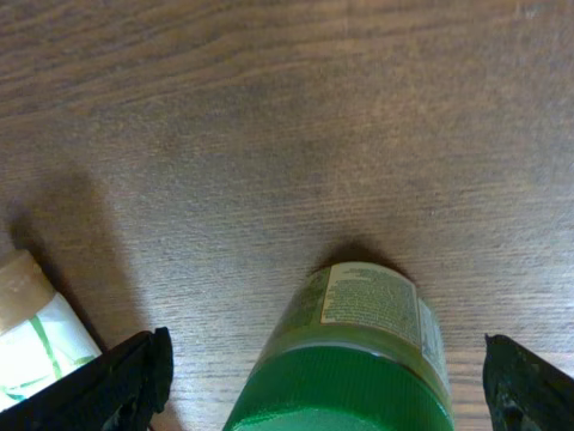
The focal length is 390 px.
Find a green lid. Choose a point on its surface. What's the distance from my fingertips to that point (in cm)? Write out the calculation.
Where the fingertips would meet: at (316, 356), depth ≈ 9.5 cm
Green lid: at (322, 388), depth ≈ 9.4 cm
Ahead = object depth - fingertip depth = 9.4 - 9.5 = -0.1 cm
Right of the fingertips ≈ 0.1 cm
Down from the fingertips ≈ 0.8 cm
Straight-line distance = √(ahead² + right² + down²) = √((-0.1)² + 0.1² + 0.8²) = 0.8 cm
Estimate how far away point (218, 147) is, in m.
0.163
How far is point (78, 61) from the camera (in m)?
0.164
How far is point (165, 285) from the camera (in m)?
0.190
